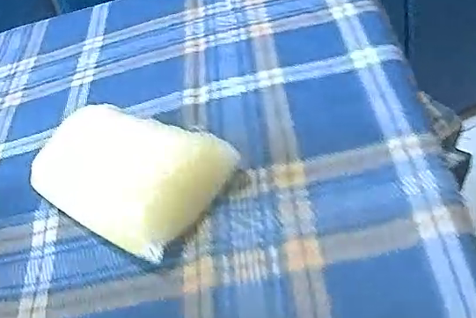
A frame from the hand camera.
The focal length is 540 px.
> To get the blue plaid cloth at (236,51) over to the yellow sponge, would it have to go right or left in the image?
left
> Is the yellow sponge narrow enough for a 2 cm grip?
no
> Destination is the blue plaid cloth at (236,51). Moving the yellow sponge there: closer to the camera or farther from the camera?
farther
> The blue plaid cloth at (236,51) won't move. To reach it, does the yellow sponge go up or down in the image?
up
